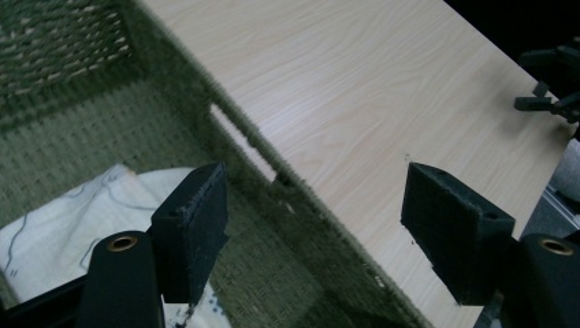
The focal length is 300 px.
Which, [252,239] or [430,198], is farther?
[252,239]

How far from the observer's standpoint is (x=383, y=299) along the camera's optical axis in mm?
192

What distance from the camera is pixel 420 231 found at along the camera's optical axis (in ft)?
0.301

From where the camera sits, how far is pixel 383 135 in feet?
1.268

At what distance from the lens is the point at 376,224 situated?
0.329m

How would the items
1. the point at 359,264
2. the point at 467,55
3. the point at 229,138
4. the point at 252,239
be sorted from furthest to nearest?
the point at 467,55
the point at 252,239
the point at 229,138
the point at 359,264

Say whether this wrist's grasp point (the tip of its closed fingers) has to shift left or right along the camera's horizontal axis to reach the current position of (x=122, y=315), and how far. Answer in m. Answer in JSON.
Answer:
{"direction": "left", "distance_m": 0.038}

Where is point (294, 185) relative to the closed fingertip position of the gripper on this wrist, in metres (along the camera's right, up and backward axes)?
(-0.007, -0.008, -0.082)

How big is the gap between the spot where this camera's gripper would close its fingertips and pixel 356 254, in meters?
0.094

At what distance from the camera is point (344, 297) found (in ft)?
0.810

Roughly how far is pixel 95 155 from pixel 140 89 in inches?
3.36

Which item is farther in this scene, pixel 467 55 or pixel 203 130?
pixel 467 55

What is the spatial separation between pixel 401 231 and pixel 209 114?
242 millimetres

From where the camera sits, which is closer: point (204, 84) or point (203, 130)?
point (204, 84)

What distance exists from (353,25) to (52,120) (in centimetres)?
42.1

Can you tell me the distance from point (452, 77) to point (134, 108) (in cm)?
46.8

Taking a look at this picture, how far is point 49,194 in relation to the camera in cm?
25.3

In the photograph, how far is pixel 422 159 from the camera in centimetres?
38.6

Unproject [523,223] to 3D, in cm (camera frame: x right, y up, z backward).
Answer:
(30.8, -7.9, -38.5)

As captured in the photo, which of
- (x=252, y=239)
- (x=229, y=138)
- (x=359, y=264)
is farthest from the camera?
(x=252, y=239)

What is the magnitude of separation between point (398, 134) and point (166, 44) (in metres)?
0.298

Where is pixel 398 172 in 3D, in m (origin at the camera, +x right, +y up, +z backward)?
(0.136, -0.012, -0.366)

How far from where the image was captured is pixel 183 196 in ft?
0.251

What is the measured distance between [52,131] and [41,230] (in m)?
0.101

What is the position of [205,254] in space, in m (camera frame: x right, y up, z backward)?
(-0.023, -0.025, -0.081)

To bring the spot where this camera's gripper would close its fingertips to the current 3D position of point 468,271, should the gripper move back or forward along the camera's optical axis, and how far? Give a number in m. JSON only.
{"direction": "back", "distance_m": 0.042}

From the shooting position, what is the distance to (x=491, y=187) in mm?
396
